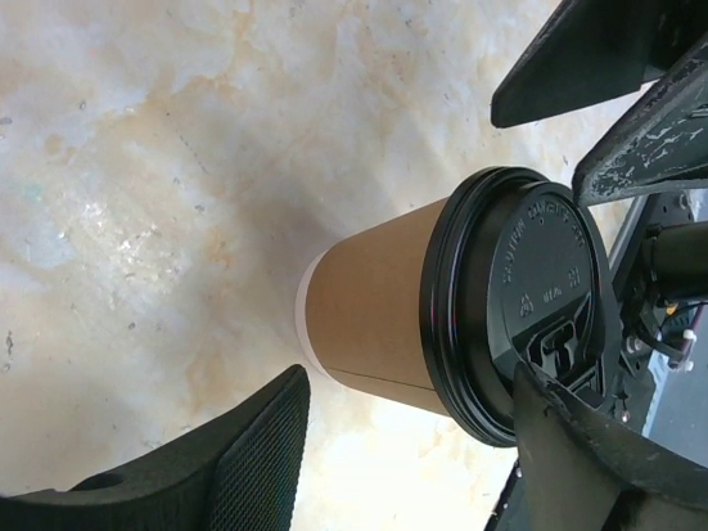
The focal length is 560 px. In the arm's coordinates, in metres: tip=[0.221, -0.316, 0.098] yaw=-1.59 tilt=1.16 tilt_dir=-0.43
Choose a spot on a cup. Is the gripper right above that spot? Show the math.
Cup: at (451, 297)
Going straight down, the gripper lands at: (255, 376)
Offset right in the picture ~ 0.008 m
Offset up in the picture ~ 0.021 m
Picture right, in the arm's axes = (cos(yaw), sin(yaw)) = (cos(-1.59), sin(-1.59)) = (-0.019, -1.000)
Picture up, in the arm's axes = (-sin(yaw), cos(yaw)) = (1.000, -0.019)
Move = offset right * picture right + offset up * picture up = 0.008 * (-0.019, -1.000) + 0.021 * (1.000, -0.019) = (0.021, -0.008) m
Goal = tip + move = (0.221, -0.316) + (0.021, -0.008) = (0.242, -0.324) m
Length of the move = sqrt(0.021**2 + (-0.008)**2) = 0.022 m
Lined up (within 0.02 m)? 0.022 >= 0.02, so no
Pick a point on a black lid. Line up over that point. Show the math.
Black lid: at (515, 266)
Going straight down, the gripper lands at: (255, 376)
Offset right in the picture ~ 0.024 m
Offset up in the picture ~ 0.030 m
Picture right, in the arm's axes = (cos(yaw), sin(yaw)) = (cos(-1.59), sin(-1.59)) = (-0.019, -1.000)
Picture up, in the arm's axes = (-sin(yaw), cos(yaw)) = (1.000, -0.019)
Move = offset right * picture right + offset up * picture up = 0.024 * (-0.019, -1.000) + 0.030 * (1.000, -0.019) = (0.030, -0.025) m
Goal = tip + move = (0.221, -0.316) + (0.030, -0.025) = (0.251, -0.341) m
Length of the move = sqrt(0.030**2 + (-0.025)**2) = 0.039 m
Lined up before moving (within 0.02 m)? 0.039 >= 0.02, so no
